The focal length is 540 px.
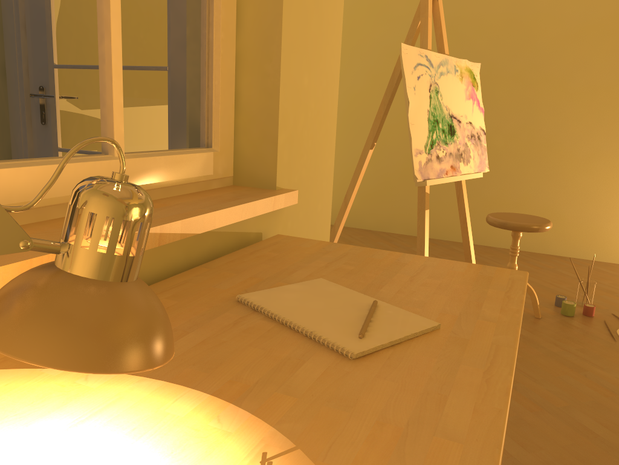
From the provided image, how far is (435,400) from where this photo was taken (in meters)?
0.67

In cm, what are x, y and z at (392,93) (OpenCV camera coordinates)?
(52, -87, 337)

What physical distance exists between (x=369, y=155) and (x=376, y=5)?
6.26 ft

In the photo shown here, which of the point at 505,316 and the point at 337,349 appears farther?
the point at 505,316

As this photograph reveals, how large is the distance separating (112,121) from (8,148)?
241 millimetres

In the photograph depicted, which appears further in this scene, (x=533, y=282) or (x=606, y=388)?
(x=533, y=282)

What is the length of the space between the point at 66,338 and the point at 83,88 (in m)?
0.86

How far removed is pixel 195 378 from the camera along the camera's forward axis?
70 centimetres

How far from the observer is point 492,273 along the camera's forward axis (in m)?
1.25

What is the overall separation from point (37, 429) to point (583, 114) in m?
4.56

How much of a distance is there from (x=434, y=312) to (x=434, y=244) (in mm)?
3780

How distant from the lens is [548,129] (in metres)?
4.36

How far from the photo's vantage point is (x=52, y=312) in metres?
0.35

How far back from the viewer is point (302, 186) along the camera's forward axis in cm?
173

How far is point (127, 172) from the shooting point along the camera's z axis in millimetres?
1173

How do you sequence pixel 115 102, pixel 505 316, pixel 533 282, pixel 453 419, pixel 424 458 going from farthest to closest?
pixel 533 282 → pixel 115 102 → pixel 505 316 → pixel 453 419 → pixel 424 458

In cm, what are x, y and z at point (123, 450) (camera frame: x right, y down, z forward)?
(-19, 22, 54)

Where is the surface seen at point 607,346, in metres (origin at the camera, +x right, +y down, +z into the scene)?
(1.49, 0.57, 2.69)

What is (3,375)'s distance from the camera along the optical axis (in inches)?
26.7

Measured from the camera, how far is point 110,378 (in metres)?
0.69

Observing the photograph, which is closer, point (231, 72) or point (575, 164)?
point (231, 72)

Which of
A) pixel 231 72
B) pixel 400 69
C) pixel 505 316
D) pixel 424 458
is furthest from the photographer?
pixel 400 69

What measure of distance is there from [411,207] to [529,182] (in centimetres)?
102
